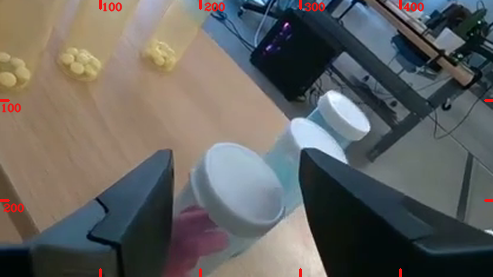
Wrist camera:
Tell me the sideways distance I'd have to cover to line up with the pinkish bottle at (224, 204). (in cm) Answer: 0.6 left
